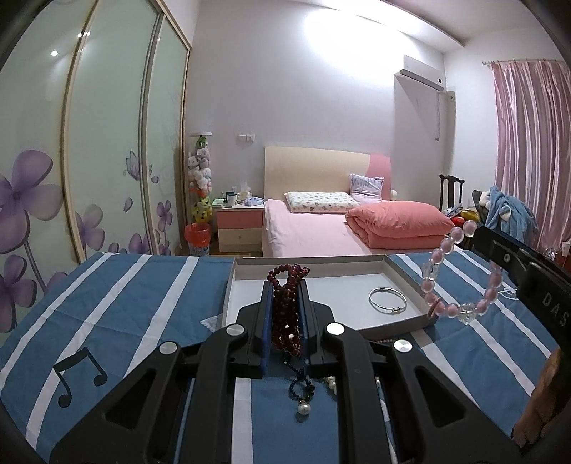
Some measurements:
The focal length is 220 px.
<question>Given the surface at <255, 53> and the surface at <196, 297>, return the one farther from the camera.</question>
<answer>That would be the surface at <255, 53>.</answer>
<question>What's the camera's distance to the pink bed at <314, 232>?</question>
<answer>About 155 cm.</answer>
<question>Is a folded coral quilt in the frame? (Y/N)</question>
<answer>Y</answer>
